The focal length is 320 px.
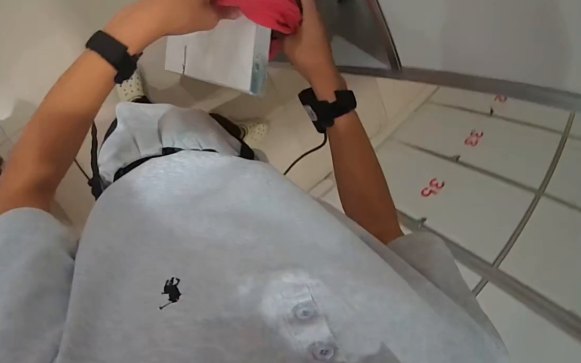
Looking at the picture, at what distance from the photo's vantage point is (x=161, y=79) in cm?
123.9

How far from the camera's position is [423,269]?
1.066 feet

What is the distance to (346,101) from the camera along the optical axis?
1.412 feet

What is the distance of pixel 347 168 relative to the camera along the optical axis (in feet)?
1.445

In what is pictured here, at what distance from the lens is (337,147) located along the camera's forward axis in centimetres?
45.3

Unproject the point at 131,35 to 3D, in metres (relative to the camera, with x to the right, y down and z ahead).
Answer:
(-0.155, -0.145, 0.268)

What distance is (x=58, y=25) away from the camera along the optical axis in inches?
37.62

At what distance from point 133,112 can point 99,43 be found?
0.595 ft

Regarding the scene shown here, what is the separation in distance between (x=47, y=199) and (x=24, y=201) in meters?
0.030

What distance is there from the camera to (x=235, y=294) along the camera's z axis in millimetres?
213

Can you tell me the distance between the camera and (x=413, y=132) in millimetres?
1767

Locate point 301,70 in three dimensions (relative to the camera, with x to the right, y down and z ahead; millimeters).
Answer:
(17, -148, 418)

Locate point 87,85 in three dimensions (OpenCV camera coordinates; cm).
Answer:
(-18.9, -8.7, 24.9)

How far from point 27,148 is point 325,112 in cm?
36.7

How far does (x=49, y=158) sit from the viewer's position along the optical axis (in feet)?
0.784
